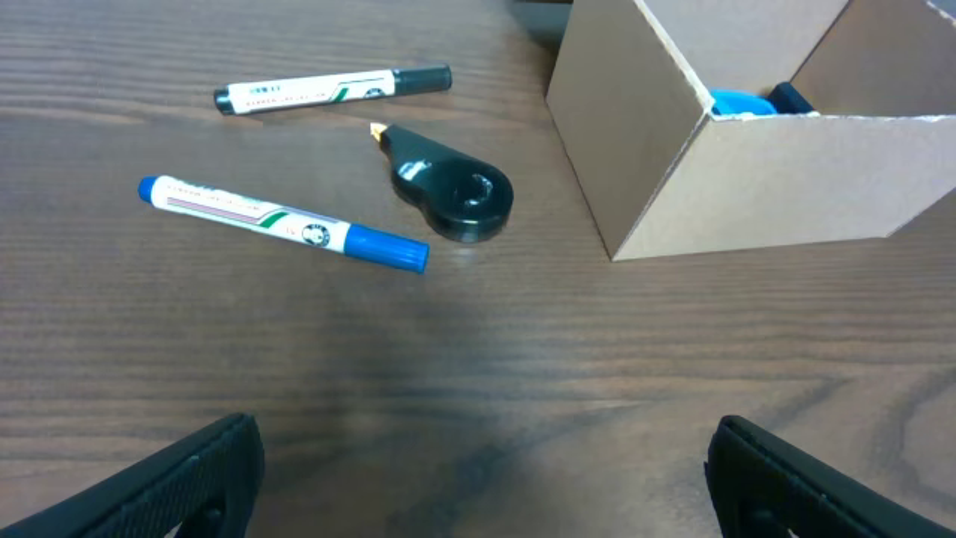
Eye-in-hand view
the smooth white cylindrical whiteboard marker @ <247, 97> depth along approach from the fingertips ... 21.3 cm
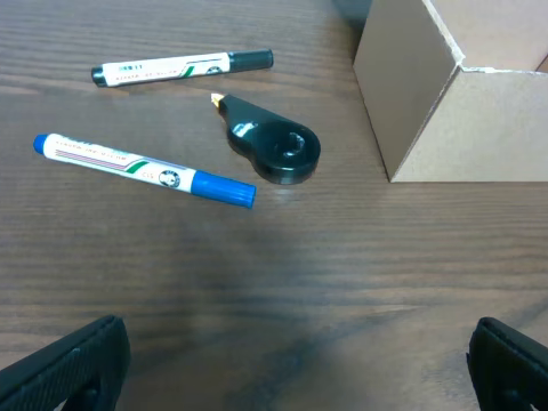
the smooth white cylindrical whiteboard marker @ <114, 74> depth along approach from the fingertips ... 21.2 cm
